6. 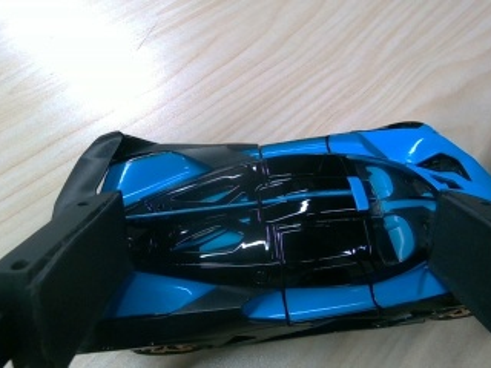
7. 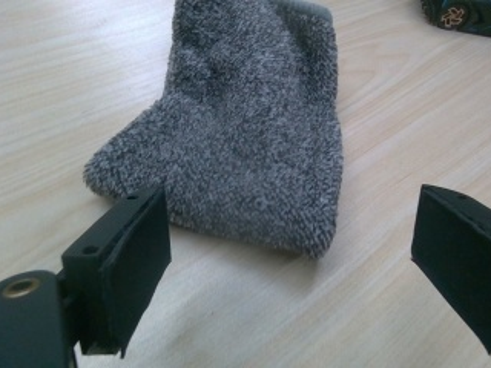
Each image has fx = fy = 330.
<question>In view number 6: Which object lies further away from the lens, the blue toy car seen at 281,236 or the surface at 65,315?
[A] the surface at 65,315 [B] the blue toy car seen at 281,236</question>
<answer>B</answer>
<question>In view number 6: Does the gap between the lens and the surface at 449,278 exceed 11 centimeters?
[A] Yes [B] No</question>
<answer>B</answer>
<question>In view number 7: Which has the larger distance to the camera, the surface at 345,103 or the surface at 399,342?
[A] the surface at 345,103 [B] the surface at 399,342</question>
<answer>A</answer>
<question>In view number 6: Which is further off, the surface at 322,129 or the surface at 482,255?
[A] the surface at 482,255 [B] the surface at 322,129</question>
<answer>B</answer>
